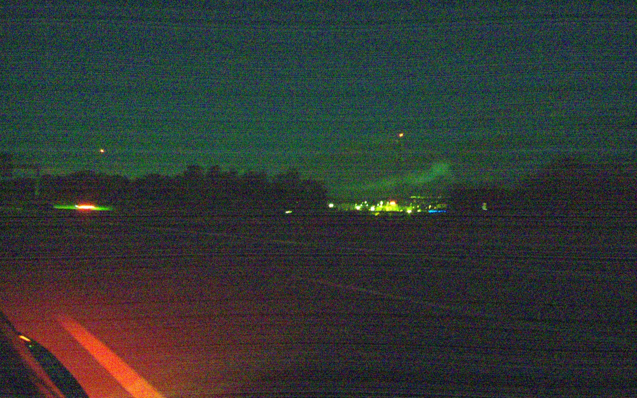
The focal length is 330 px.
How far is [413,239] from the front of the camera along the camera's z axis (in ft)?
36.0

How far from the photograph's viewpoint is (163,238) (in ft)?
50.9

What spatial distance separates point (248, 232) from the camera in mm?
16663

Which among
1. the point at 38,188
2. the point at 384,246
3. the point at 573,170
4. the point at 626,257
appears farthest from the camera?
the point at 38,188

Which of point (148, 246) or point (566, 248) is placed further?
point (148, 246)

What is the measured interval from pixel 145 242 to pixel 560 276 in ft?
45.7

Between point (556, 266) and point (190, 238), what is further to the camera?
point (190, 238)

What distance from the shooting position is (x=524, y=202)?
2910 cm

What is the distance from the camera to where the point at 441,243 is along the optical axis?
10.3 m

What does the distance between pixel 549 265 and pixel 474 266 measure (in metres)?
1.96

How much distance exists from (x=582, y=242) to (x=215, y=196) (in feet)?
196

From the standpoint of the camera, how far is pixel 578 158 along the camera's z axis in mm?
27531

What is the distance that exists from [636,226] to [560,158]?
24.2 ft

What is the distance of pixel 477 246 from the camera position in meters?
9.62

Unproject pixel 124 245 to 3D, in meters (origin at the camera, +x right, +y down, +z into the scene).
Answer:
(-7.42, 1.82, 13.01)

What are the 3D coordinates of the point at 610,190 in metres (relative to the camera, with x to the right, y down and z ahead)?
(21.70, -0.56, 24.18)

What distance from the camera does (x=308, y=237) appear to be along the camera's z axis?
13.9 metres

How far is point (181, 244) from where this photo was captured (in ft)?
42.9

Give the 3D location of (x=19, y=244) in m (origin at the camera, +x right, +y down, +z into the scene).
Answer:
(-12.30, 1.90, 13.84)

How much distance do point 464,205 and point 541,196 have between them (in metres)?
8.55

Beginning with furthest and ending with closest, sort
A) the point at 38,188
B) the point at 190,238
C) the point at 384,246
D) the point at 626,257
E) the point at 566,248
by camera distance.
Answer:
the point at 38,188 → the point at 190,238 → the point at 384,246 → the point at 566,248 → the point at 626,257

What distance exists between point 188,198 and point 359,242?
6343cm

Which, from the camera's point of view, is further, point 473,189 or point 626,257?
point 473,189
